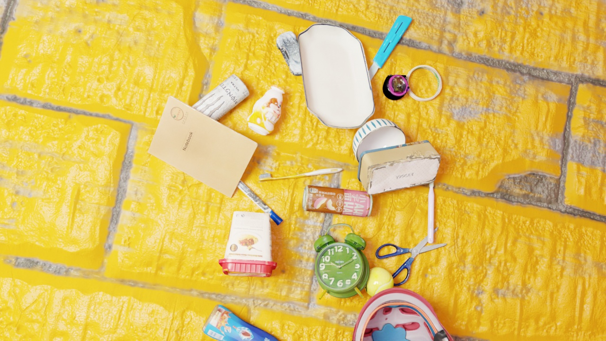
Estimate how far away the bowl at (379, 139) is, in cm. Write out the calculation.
Opposite edges: (353, 153), (403, 133)
Actual size across the line of sight ~ 12.0 cm
Size in the image = sqrt((403 - 353)**2 + (153 - 133)**2) = 54 px
Focal length ~ 430 px
Depth = focal length * actual size / size in the image = 430 * 12.0 / 54 = 95.6 cm
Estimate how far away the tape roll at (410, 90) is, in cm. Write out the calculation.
Opposite edges: (424, 64), (424, 101)
Actual size across the line of sight ~ 8.7 cm
Size in the image = 101 - 64 = 37 px
Depth = focal length * actual size / size in the image = 430 * 8.7 / 37 = 101.1 cm
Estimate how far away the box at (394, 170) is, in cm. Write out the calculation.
Opposite edges: (357, 174), (440, 159)
Actual size across the line of sight ~ 18.3 cm
Size in the image = sqrt((440 - 357)**2 + (174 - 159)**2) = 84 px
Depth = focal length * actual size / size in the image = 430 * 18.3 / 84 = 93.7 cm
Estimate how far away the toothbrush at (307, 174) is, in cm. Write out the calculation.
Opposite edges: (258, 177), (342, 170)
Actual size across the line of sight ~ 18.7 cm
Size in the image = sqrt((342 - 258)**2 + (177 - 170)**2) = 84 px
Depth = focal length * actual size / size in the image = 430 * 18.7 / 84 = 95.7 cm
